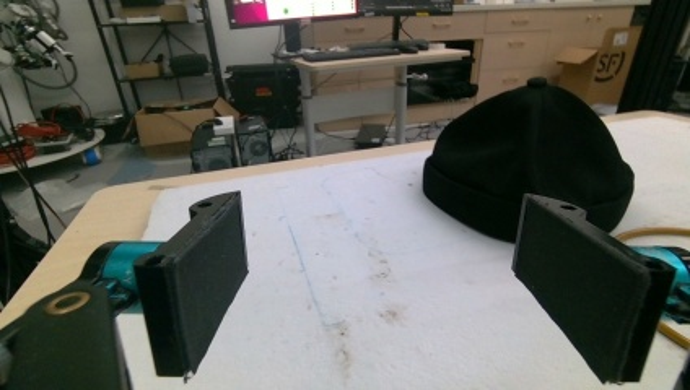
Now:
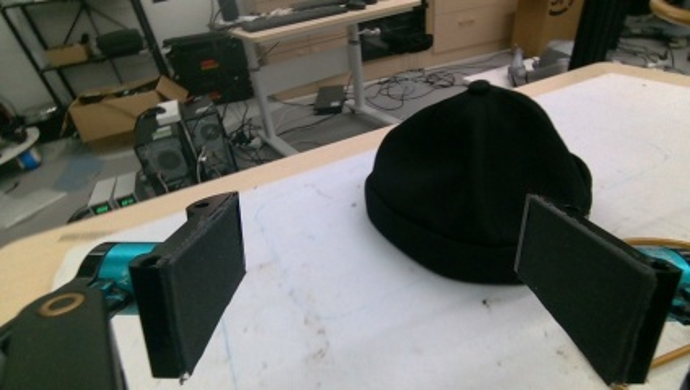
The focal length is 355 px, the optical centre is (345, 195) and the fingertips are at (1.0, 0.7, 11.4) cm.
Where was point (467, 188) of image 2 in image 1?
[521, 158]
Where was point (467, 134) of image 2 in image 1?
[524, 117]
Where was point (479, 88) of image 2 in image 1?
[537, 82]
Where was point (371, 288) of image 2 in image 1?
[427, 239]
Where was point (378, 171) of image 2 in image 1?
[437, 152]
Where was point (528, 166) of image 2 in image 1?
[577, 149]
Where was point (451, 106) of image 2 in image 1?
[511, 96]
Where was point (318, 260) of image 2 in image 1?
[379, 217]
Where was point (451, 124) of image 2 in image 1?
[510, 109]
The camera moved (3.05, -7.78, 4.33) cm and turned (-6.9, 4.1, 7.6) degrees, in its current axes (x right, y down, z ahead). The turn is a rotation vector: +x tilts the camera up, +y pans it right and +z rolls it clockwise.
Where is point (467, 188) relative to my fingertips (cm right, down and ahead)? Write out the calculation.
Match in image 1: (521, 158)
Lens distortion: small
With the camera's turn undone = (521, 158) rotated by (6.9, -4.1, -7.6) degrees = (485, 95)
Disparity in y = 95 - 188 = -93 px
Pixels from centre = 95 - 195 = -100 px
Depth = (focal length * move down - pixels from centre * move ahead) / disparity = (355 * (-7.78) - (-100) * 4.33) / (-93) = (-2761.9 - (-433)) / (-93) = -2328.9 / (-93) = 25.0 cm
Right of the camera = (x - centre x) * depth / focal length = (467 - 345) * 25.0 / 355 = 8.6 cm
Down from the camera = (y - centre y) * depth / focal length = (188 - 195) * 25.0 / 355 = -0.5 cm
Offset = (right, down, depth) - fingertips = (8.6, -0.5, 25.0) - (1.0, 0.7, 11.4) = (7.6, -1.2, 13.6) cm
If I closed now, would that point be between the fingertips? no
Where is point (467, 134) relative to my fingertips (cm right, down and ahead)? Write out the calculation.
Match in image 1: (524, 117)
Lens distortion: small
With the camera's turn undone = (524, 117) rotated by (6.9, -4.1, -7.6) degrees = (485, 52)
Disparity in y = 52 - 134 = -82 px
Pixels from centre = 52 - 195 = -143 px
Depth = (focal length * move down - pixels from centre * move ahead) / disparity = (355 * (-7.78) - (-143) * 4.33) / (-82) = (-2761.9 - (-619.19)) / (-82) = -2142.71 / (-82) = 26.1 cm
Right of the camera = (x - centre x) * depth / focal length = (467 - 345) * 26.1 / 355 = 9.0 cm
Down from the camera = (y - centre y) * depth / focal length = (134 - 195) * 26.1 / 355 = -4.5 cm
Offset = (right, down, depth) - fingertips = (9.0, -4.5, 26.1) - (1.0, 0.7, 11.4) = (8.0, -5.2, 14.7) cm
If I closed now, would that point be between the fingertips? no
